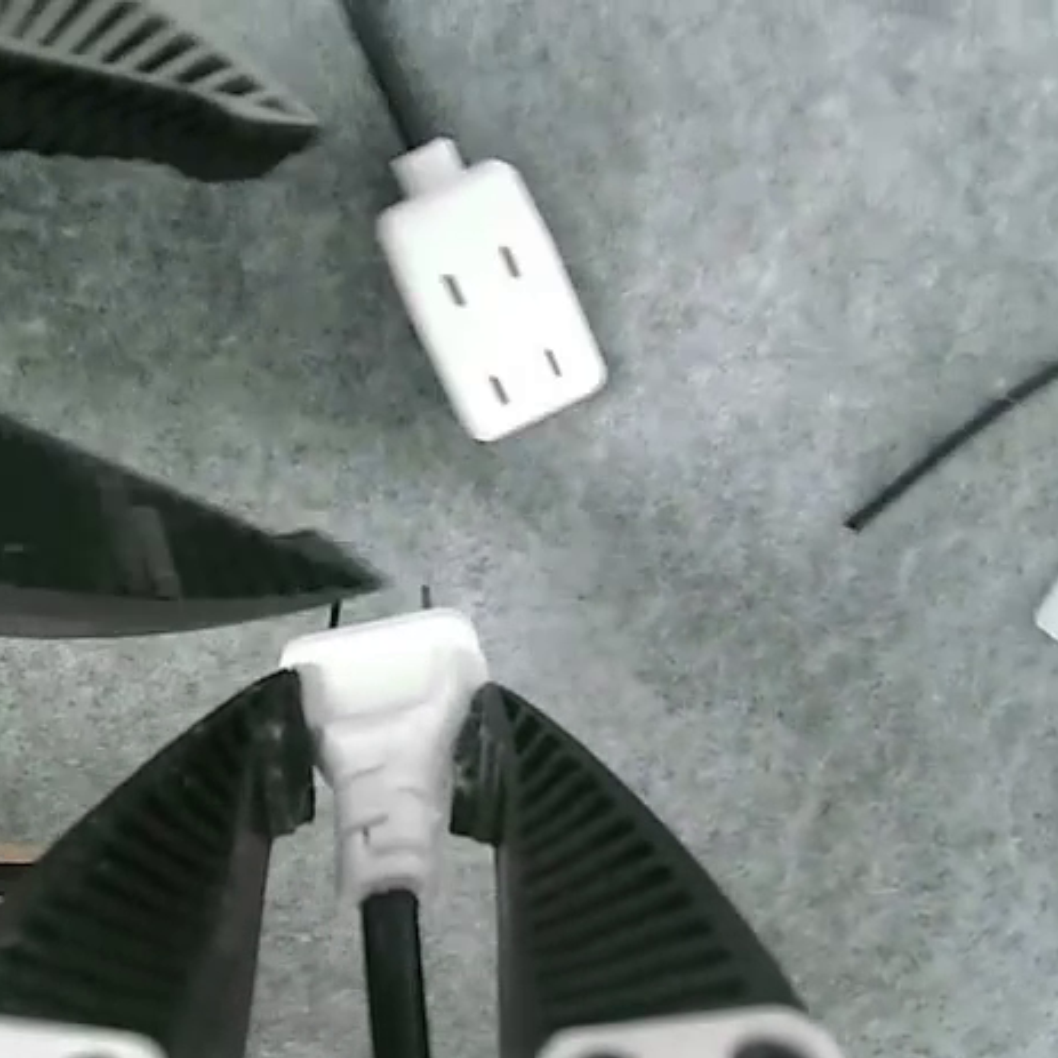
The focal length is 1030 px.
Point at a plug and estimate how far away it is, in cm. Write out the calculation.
Position in the image: (380, 672)
Edge pixels: (373, 623), (435, 868)
Size in pixels = √((435 - 373)² + (868 - 623)²) = 253 px
True size ≈ 2.9 cm
Distance = focal length × true size / size in pixels = 1030 × 2.9 / 253 = 11.8 cm
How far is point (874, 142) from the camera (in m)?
0.214
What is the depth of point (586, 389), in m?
0.206
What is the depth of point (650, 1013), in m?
0.079
